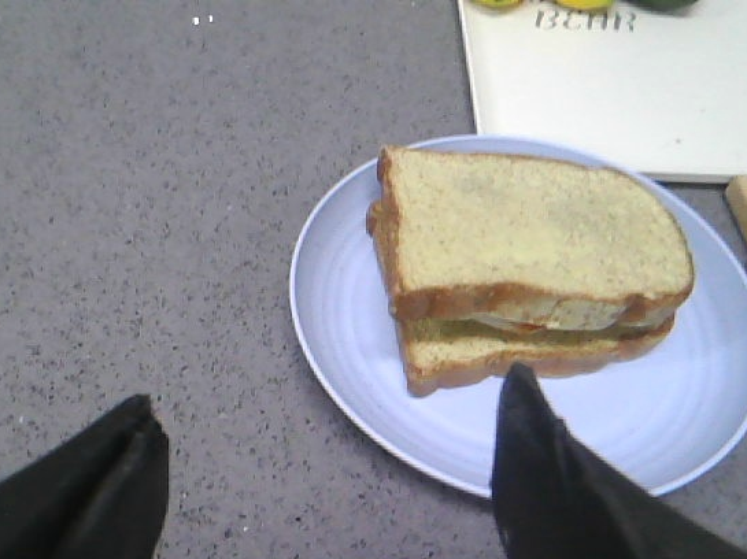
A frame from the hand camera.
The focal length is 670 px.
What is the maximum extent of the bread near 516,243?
15.1 centimetres
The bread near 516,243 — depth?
30.4 centimetres
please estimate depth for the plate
31.6 centimetres
